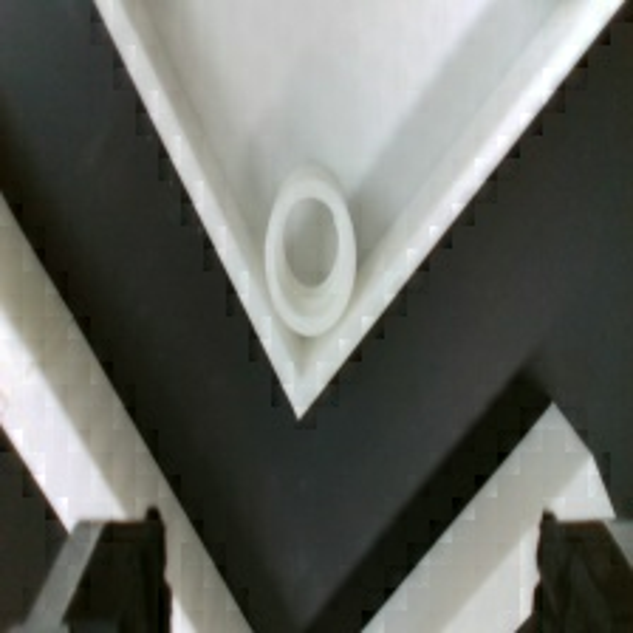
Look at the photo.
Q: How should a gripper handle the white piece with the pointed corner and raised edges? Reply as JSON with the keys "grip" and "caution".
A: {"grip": "hold it by a raised edge with light, even pressure", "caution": "avoid knocking the pointed corner against other things"}
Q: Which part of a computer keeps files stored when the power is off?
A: The storage drive
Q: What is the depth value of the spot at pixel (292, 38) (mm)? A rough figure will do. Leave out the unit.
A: 174
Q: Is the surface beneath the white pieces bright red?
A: No, the surface is dark grey or black.
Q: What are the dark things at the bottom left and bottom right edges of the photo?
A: They are the fingers of the gripper.
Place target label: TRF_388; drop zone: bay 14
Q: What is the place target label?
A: TRF_388
